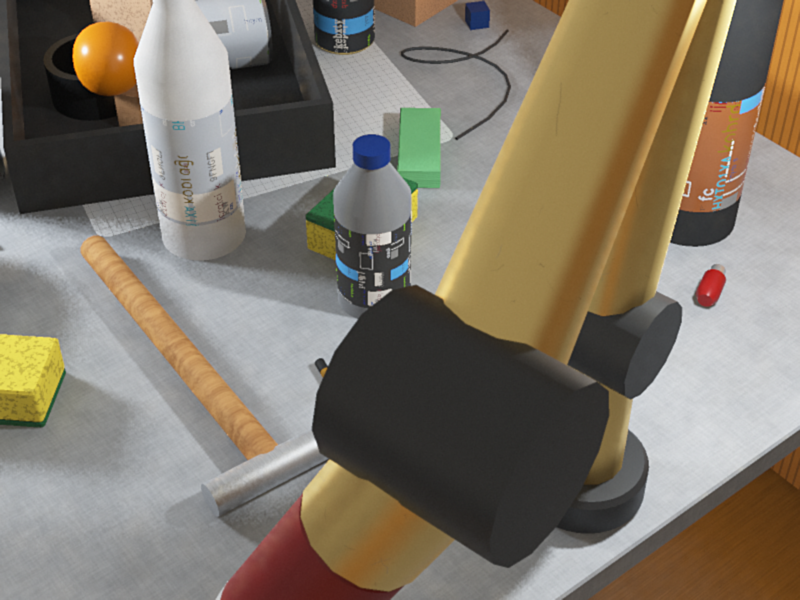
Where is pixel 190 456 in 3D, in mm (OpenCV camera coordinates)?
(-160, 120, 1015)

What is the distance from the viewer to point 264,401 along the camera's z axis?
1057mm

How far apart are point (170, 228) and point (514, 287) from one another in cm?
75.0

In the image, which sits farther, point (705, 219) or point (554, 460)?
point (705, 219)

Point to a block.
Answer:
(477, 15)

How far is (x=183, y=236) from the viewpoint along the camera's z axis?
1.168m

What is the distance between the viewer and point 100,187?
1.235m

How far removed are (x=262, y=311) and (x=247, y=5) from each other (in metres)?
0.389

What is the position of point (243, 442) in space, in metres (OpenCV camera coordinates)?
(-0.118, 0.107, 0.998)

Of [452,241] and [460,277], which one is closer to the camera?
[460,277]

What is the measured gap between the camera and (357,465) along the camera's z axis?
457 mm

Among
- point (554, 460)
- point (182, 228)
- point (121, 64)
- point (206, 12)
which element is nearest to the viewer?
point (554, 460)

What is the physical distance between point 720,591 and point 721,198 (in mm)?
677

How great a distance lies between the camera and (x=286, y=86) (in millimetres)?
1384

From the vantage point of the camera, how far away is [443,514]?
0.436 meters

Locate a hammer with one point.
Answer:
[208, 390]

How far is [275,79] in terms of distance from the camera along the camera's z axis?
1.394 metres

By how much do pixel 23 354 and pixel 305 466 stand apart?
244 millimetres

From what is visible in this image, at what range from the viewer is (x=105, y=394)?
1.063m
